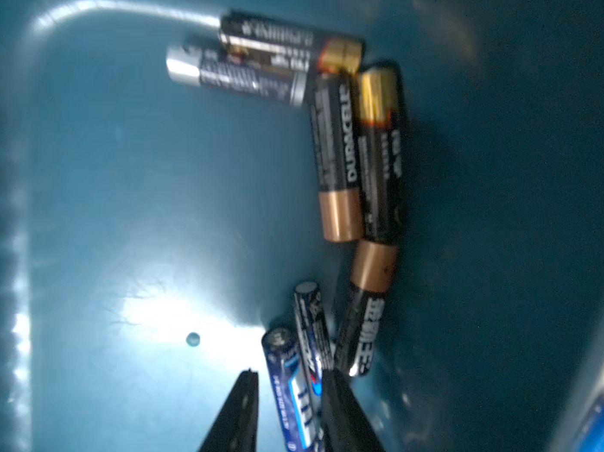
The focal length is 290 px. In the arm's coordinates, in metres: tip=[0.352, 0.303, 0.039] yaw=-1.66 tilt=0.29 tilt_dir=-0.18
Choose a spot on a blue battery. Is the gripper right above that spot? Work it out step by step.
Blue battery: at (285, 390)
Going straight down, the gripper lands at: (277, 368)
Gap right in the picture ≈ 0.003 m
Gap up in the picture ≈ -0.008 m
Picture right, in the arm's axes = (cos(yaw), sin(yaw)) = (cos(-1.66), sin(-1.66)) = (-0.089, -0.996)
Picture up, in the arm's axes = (-sin(yaw), cos(yaw)) = (0.996, -0.089)
Move = gap right × picture right + gap up × picture up = 0.003 × (-0.089, -0.996) + (-0.008) × (0.996, -0.089) = (-0.008, -0.002) m
Target = tip + move = (0.352, 0.303) + (-0.008, -0.002) = (0.344, 0.301) m
Length of the move = √((-0.008)² + (-0.002)²) = 0.008 m
Lined up (within 0.02 m)? 0.008 < 0.02, so yes
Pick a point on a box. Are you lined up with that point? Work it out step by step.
Box: at (123, 193)
Going straight down, the gripper lands at: (277, 368)
Gap right in the picture ≈ -0.054 m
Gap up in the picture ≈ 0.057 m
Picture right, in the arm's axes = (cos(yaw), sin(yaw)) = (cos(-1.66), sin(-1.66)) = (-0.089, -0.996)
Picture up, in the arm's axes = (-sin(yaw), cos(yaw)) = (0.996, -0.089)
Move = gap right × picture right + gap up × picture up = -0.054 × (-0.089, -0.996) + 0.057 × (0.996, -0.089) = (0.062, 0.049) m
Target = tip + move = (0.352, 0.303) + (0.062, 0.049) = (0.414, 0.352) m
Length of the move = √(0.062² + 0.049²) = 0.079 m
Lined up (within 0.02 m)? 0.079 ≥ 0.02, so no
